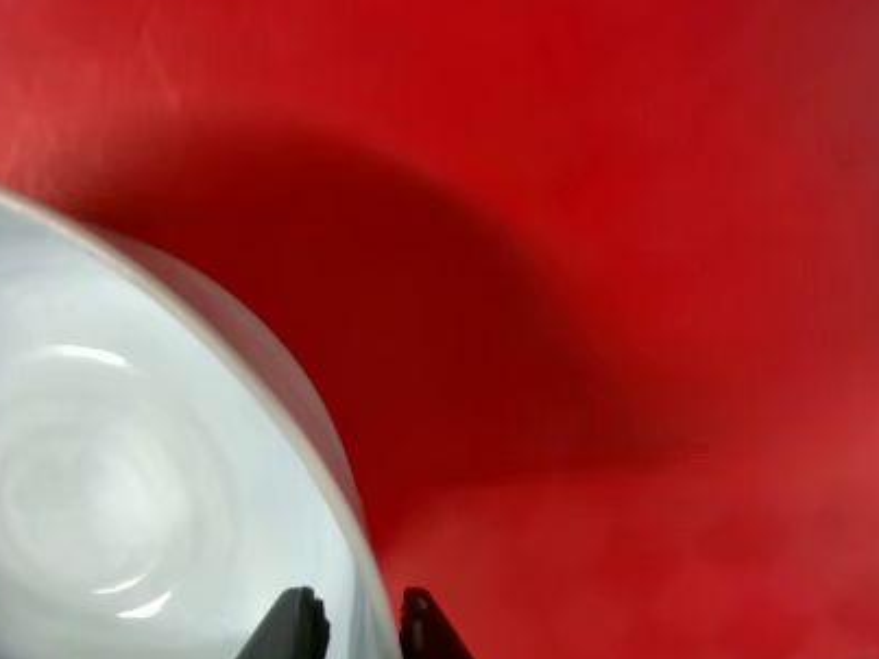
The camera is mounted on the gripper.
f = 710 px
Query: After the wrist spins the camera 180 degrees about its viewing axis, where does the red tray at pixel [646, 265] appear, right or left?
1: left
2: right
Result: 1
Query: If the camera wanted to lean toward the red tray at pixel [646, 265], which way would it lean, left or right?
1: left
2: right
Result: 2
